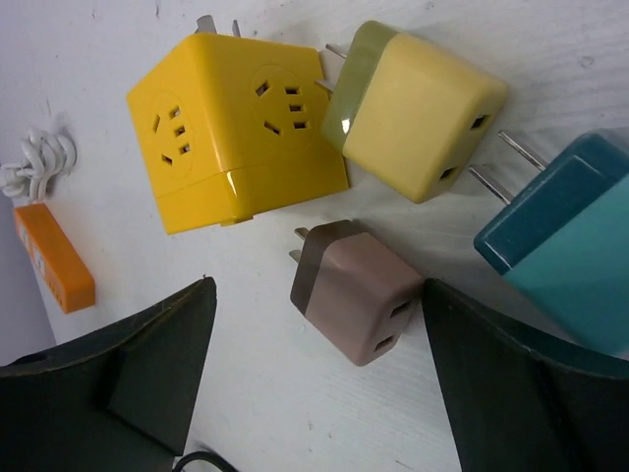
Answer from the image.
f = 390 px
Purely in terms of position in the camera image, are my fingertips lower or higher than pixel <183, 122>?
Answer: The fingertips are lower in the camera image.
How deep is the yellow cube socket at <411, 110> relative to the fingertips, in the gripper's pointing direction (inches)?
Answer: It's 0.7 in.
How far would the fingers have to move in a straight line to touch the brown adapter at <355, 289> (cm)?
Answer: 1.7 cm from the fingertips.
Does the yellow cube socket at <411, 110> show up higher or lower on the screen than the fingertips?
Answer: In the picture, the yellow cube socket at <411, 110> appears higher than the fingertips.
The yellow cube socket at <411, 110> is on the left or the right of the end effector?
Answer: The answer is right.
